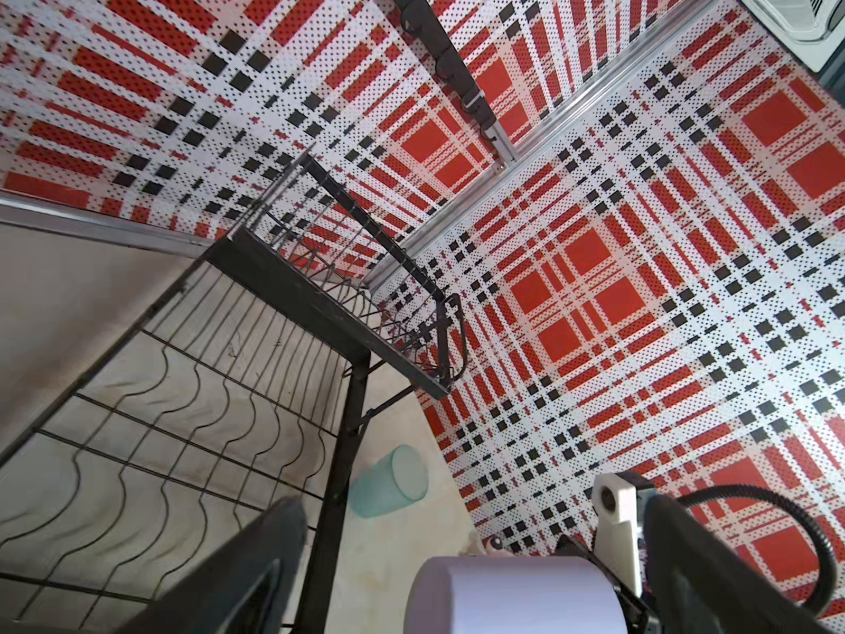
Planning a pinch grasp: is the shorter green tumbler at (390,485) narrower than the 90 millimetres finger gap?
Yes.

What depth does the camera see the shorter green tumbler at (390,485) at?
19.3 inches.

